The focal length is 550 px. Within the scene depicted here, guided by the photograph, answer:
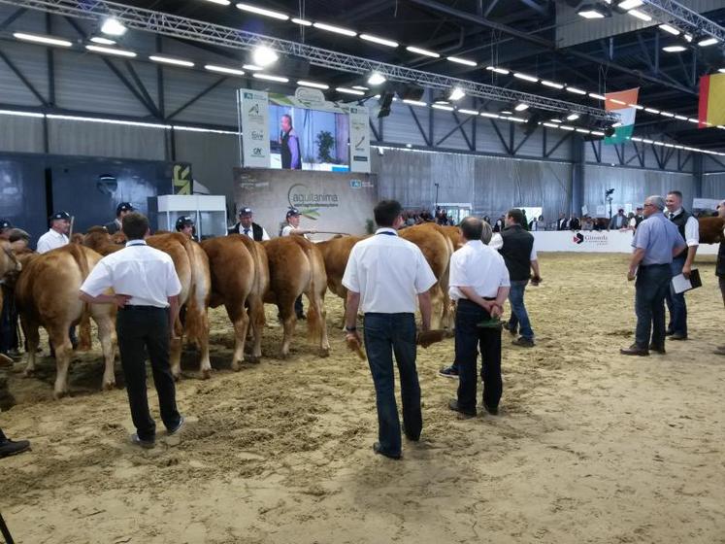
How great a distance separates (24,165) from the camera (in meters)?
15.0

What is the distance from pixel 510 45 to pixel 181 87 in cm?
1278

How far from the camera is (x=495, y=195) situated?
108ft

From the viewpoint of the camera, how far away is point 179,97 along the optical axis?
2150cm

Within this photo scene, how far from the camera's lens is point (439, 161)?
30.0m

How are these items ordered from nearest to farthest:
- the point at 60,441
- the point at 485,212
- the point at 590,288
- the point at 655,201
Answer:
the point at 60,441
the point at 655,201
the point at 590,288
the point at 485,212

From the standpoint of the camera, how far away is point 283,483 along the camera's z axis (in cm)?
349

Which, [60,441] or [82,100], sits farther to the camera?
[82,100]

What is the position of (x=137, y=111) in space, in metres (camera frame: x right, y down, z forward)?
(-8.32, -5.94, 20.47)

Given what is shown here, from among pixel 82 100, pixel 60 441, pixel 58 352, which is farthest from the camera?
pixel 82 100

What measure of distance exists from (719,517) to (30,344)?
650 cm

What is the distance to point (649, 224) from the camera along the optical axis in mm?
6289

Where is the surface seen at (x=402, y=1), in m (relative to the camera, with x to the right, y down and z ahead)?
(1.18, -8.05, 16.48)

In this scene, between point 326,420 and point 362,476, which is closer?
point 362,476

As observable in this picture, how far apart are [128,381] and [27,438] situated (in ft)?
3.51

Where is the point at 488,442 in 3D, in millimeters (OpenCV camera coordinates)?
(927, 1252, 4070)

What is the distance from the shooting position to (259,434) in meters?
4.28

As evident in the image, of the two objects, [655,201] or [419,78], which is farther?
[419,78]

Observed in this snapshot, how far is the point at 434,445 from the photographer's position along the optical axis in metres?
4.03

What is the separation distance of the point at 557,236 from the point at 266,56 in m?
15.2

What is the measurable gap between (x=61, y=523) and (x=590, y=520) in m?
2.88

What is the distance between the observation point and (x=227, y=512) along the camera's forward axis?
3.13 m

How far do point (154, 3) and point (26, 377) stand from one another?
592 inches
